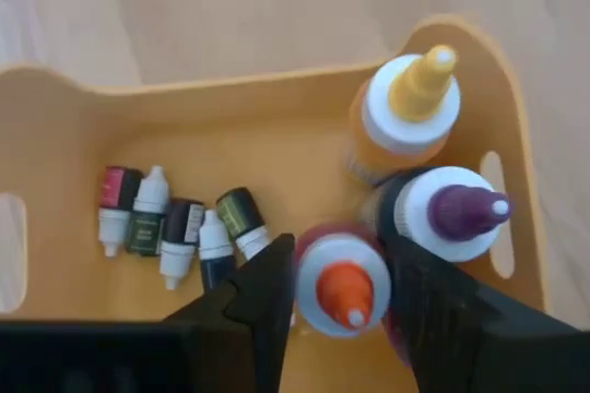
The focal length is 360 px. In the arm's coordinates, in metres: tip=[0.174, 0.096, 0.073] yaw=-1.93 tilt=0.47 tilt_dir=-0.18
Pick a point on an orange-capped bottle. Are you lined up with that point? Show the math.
Orange-capped bottle: at (338, 286)
Where the gripper would land: (340, 257)
Error right in the image ≈ -0.001 m
Error up in the image ≈ -0.006 m
Image right, in the arm's axes = (cos(yaw), sin(yaw)) = (cos(-1.93), sin(-1.93)) = (-0.352, -0.936)
Image up, in the arm's axes = (-sin(yaw), cos(yaw)) = (0.936, -0.352)
Move = error right * image right + error up * image up = -0.001 * (-0.352, -0.936) + (-0.006) * (0.936, -0.352) = (-0.005, 0.003) m
New position = tip + move = (0.174, 0.096) + (-0.005, 0.003) = (0.169, 0.099) m
Distance to move = sqrt((-0.005)^2 + 0.003^2) = 0.006 m
Lined up (within 0.02 m)? 0.006 < 0.02, so yes
